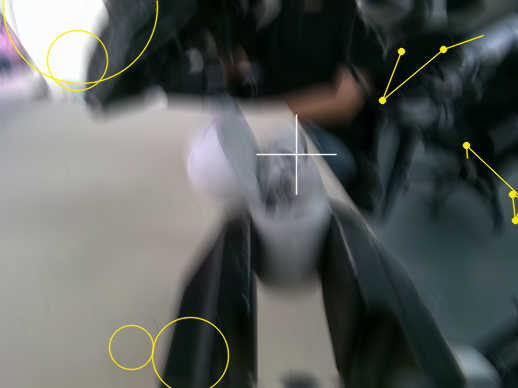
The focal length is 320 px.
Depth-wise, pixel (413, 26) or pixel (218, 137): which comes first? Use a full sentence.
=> For pixel (413, 26) versus pixel (218, 137), closer to the camera is pixel (218, 137).
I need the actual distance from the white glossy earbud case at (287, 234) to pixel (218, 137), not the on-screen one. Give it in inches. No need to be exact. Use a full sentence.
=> Between the white glossy earbud case at (287, 234) and pixel (218, 137), the distance is 1 inch.
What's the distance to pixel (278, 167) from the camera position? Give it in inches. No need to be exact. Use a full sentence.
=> Relative to the camera, pixel (278, 167) sits at a depth of 3 inches.
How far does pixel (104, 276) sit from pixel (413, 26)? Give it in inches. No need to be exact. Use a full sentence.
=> The distance separating pixel (413, 26) and pixel (104, 276) is roughly 11 inches.
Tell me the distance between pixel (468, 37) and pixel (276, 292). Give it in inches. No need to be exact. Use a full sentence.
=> Pixel (468, 37) and pixel (276, 292) are 10 inches apart.
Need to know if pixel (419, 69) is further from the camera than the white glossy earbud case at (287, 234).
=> Yep
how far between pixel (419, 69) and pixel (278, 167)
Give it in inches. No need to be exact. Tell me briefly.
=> Straight-line distance, pixel (419, 69) to pixel (278, 167): 10 inches.
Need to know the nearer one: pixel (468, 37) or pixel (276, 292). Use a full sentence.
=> Between pixel (468, 37) and pixel (276, 292), the one that comes first in depth is pixel (276, 292).
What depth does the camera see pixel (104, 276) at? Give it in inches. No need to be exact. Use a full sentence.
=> Pixel (104, 276) lies at roughly 7 inches from the camera.
